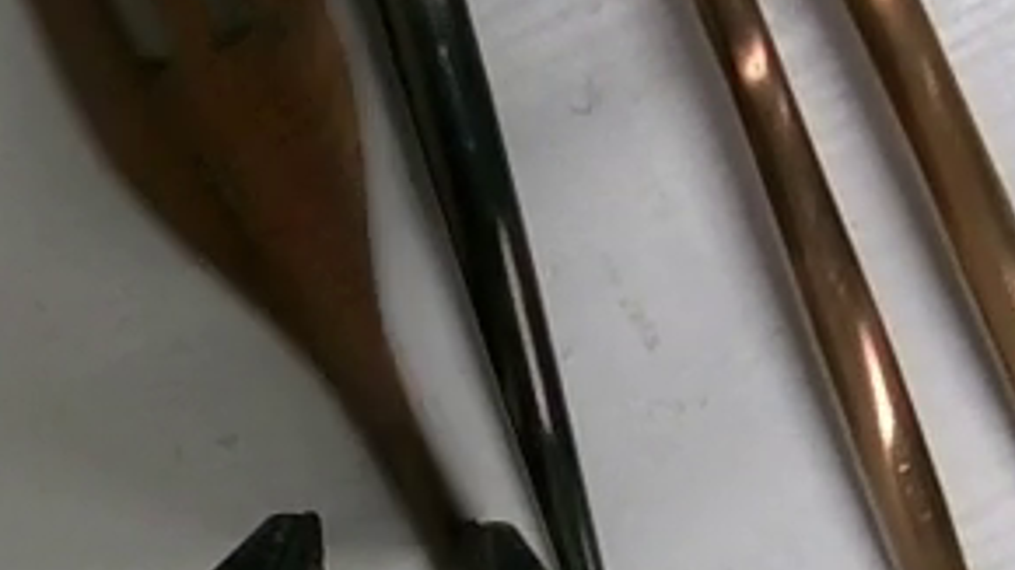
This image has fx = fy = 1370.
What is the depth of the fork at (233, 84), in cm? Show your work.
True size ≈ 2.4 cm
Edges: (100, 148), (337, 35)
Size in the image = √((337 - 100)² + (148 - 35)²) = 263 px
Distance = focal length × true size / size in the image = 1370 × 2.4 / 263 = 12.5 cm
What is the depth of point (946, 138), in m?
0.130
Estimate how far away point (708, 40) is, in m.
0.124
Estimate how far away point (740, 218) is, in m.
0.136
